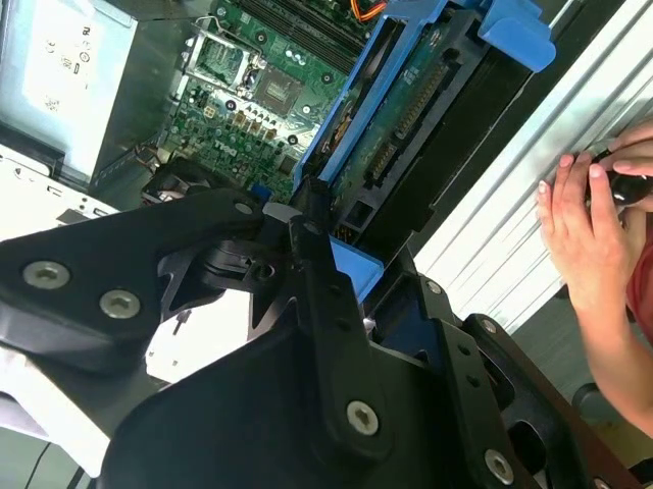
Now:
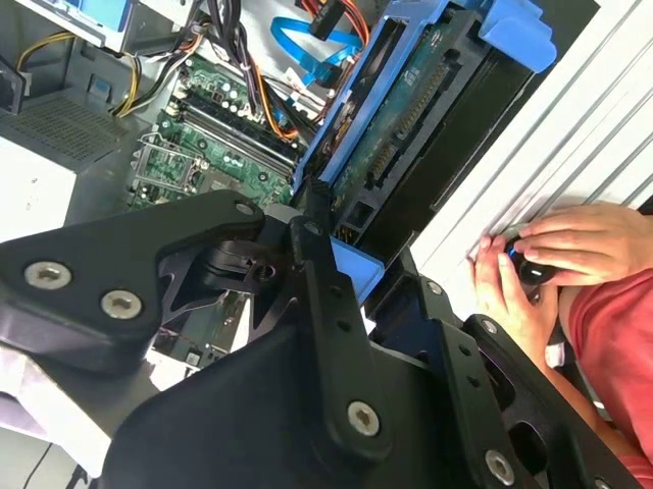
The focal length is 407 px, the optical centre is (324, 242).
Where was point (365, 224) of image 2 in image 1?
moved
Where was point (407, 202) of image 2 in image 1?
moved
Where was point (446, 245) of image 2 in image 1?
[521, 166]
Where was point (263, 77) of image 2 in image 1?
out of view
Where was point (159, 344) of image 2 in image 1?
hidden
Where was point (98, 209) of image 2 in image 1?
[146, 100]
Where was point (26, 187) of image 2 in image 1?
[74, 42]
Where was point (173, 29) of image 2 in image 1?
out of view
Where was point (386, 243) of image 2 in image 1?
moved
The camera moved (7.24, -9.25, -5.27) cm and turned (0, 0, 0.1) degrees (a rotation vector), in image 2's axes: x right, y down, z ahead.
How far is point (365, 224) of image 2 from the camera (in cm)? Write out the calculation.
In image 1: it moved, so can't triangulate
Estimated depth ≈ 13.3 cm
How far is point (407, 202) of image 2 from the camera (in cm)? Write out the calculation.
In image 1: it moved, so can't triangulate
Estimated depth ≈ 12.7 cm
